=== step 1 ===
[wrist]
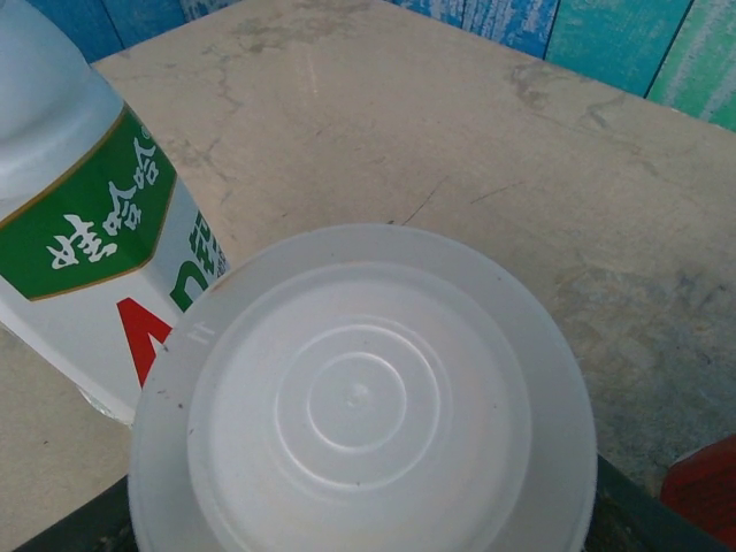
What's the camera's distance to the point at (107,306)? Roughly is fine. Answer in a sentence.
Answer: That's 4 inches.
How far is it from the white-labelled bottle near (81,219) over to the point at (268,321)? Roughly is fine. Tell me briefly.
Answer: About 2 inches.
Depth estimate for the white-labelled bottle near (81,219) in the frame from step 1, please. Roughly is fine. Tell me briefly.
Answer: 4 inches or so.
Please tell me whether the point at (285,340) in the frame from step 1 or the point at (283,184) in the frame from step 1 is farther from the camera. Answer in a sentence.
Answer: The farther one is the point at (283,184) in the frame from step 1.
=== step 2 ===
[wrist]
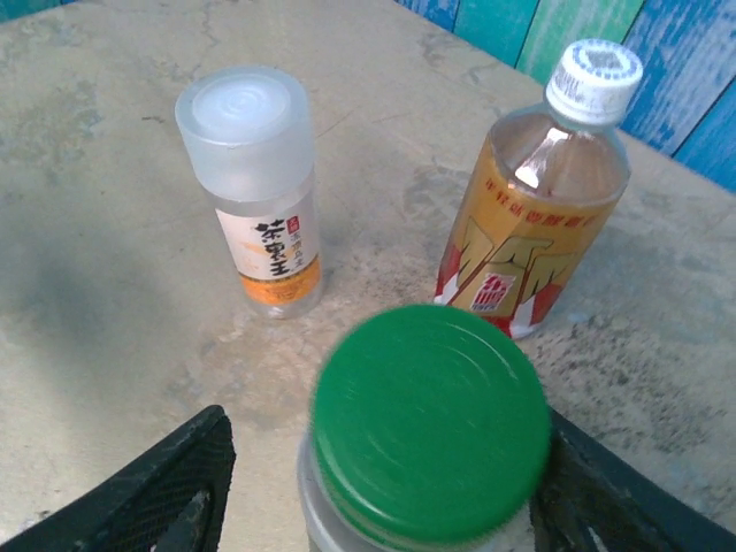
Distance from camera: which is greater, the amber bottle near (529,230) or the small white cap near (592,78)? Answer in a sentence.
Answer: That would be the amber bottle.
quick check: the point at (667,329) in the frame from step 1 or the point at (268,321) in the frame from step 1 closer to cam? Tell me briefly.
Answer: The point at (268,321) in the frame from step 1.
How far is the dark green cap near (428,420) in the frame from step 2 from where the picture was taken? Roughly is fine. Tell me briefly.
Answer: About 3 inches from the camera.
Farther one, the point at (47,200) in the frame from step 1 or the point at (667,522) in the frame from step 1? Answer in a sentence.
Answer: My answer is the point at (47,200) in the frame from step 1.
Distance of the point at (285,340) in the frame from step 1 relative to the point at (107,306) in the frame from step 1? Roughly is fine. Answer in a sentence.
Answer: They're about 3 inches apart.
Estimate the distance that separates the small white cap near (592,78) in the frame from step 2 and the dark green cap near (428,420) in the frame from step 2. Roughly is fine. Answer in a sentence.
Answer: My estimate is 6 inches.
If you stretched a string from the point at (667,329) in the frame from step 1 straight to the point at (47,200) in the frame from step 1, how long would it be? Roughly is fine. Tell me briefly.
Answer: 10 inches
